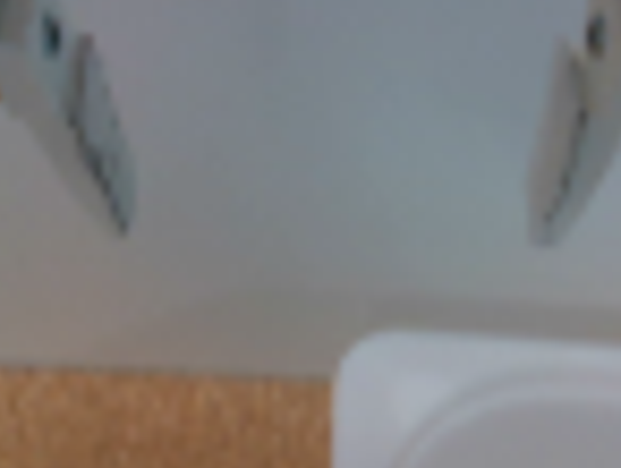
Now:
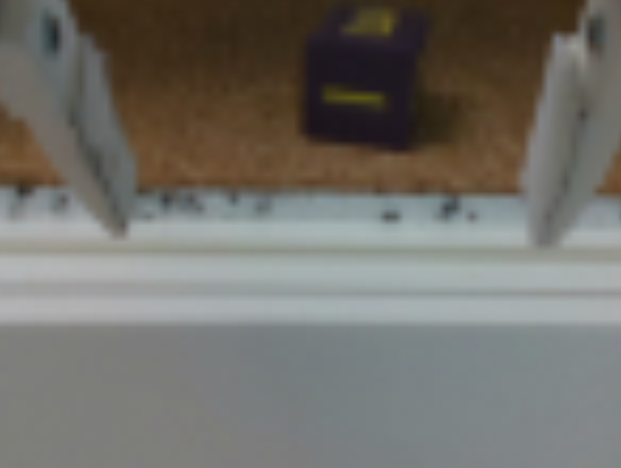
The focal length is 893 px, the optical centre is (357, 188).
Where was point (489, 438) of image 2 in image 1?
out of view
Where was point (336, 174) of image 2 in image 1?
out of view
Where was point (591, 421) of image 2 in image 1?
out of view
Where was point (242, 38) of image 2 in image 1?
out of view
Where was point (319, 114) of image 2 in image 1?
out of view
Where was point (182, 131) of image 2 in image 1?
out of view
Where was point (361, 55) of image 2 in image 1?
out of view
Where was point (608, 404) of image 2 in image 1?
out of view
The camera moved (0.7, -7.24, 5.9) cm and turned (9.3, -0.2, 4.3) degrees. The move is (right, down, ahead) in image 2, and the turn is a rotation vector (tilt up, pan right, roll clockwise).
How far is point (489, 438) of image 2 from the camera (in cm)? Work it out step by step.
Same point in image 1: out of view, so can't triangulate
Depth ≈ 20.2 cm
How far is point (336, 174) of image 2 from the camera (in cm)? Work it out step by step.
Same point in image 1: out of view, so can't triangulate
Depth ≈ 26.8 cm
